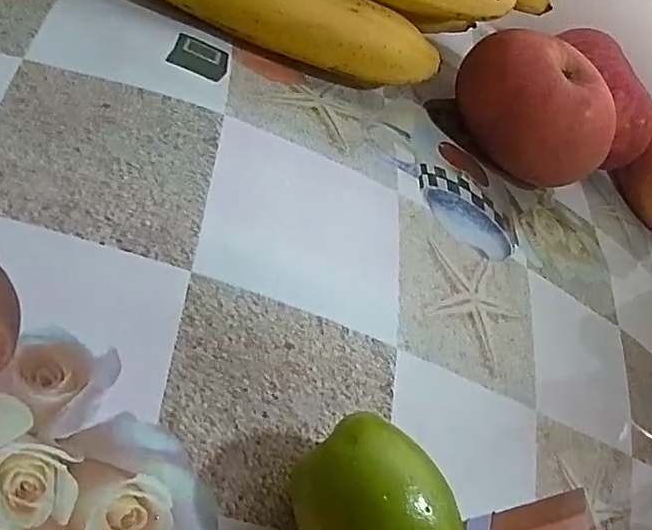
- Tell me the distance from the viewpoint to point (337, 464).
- Roughly 12.7 cm.
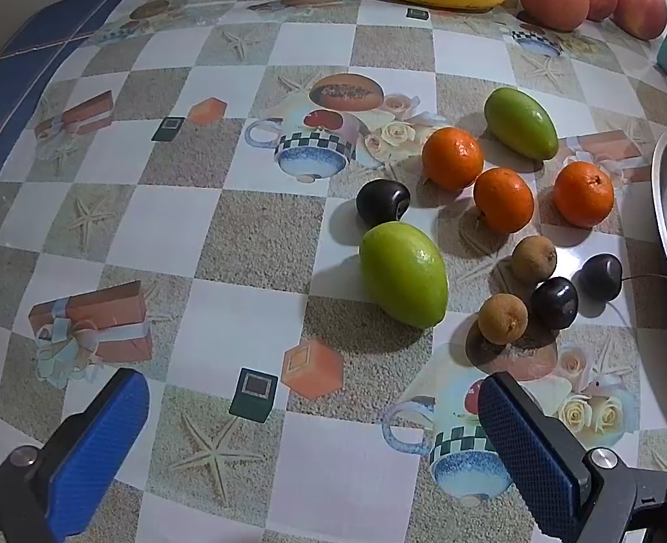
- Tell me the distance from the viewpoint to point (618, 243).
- Roughly 20.7 cm.
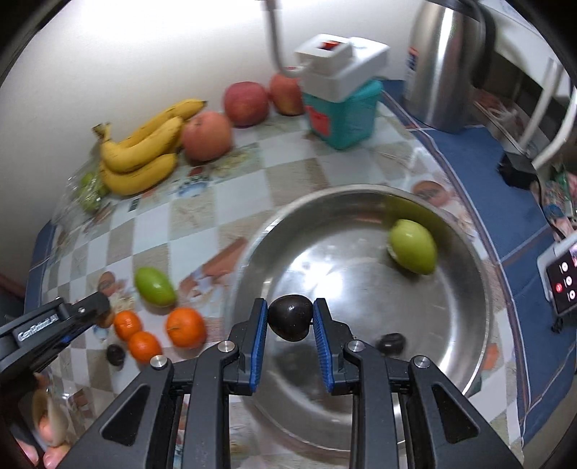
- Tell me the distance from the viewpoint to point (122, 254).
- Roughly 24.7 cm.
